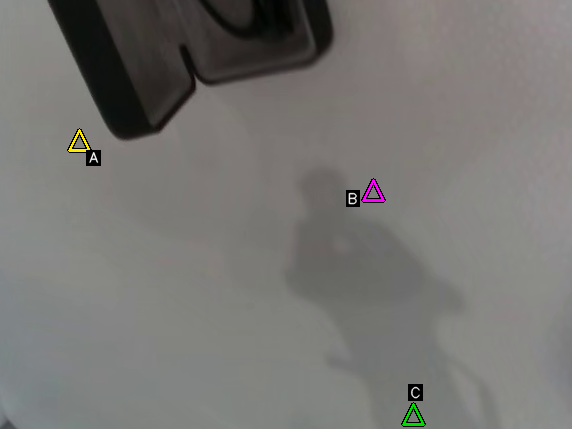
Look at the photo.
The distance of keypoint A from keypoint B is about 19.9 cm.
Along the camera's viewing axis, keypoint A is 37.8 cm out.
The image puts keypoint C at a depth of 32.5 cm.
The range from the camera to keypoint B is 27.0 cm.
